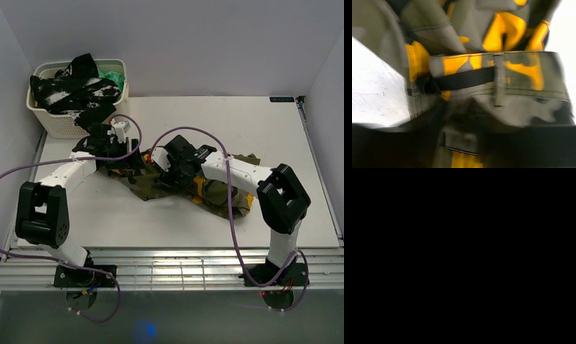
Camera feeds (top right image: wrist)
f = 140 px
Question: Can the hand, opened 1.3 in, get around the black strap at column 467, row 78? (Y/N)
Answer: Y

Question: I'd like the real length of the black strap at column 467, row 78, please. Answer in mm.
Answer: 54 mm

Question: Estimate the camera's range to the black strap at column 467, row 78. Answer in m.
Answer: 0.124 m

